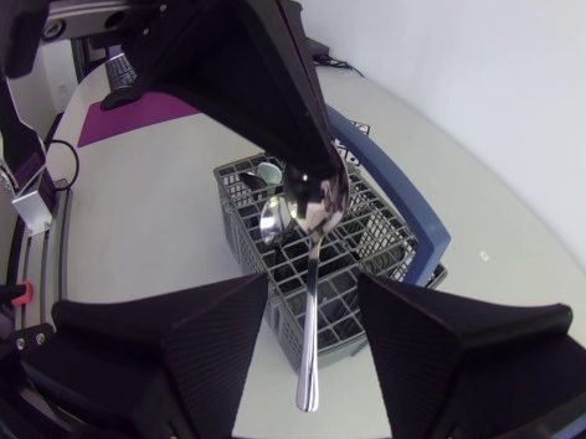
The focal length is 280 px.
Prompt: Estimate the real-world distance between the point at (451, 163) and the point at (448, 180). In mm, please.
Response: 78 mm or so.

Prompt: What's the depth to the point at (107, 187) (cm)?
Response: Around 42.4 cm.

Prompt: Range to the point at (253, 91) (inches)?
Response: Estimated at 4.3 in.

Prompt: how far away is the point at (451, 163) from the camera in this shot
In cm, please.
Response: About 57.0 cm.

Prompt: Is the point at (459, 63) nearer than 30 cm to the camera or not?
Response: No

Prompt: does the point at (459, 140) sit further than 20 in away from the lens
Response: Yes

